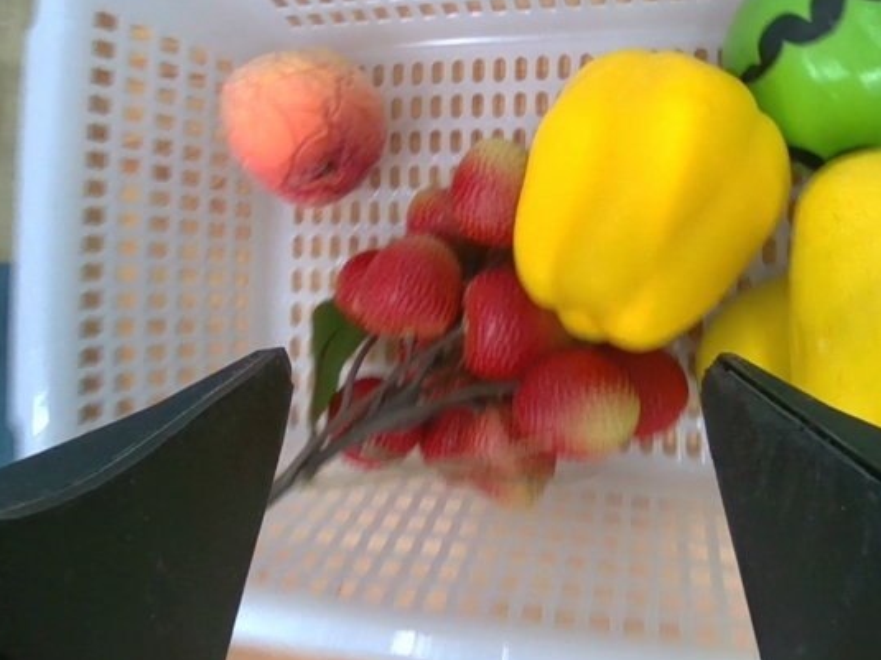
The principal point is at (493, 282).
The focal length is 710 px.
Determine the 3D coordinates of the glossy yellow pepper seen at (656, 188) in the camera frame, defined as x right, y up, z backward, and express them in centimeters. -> (4.4, 2.6, -19.5)
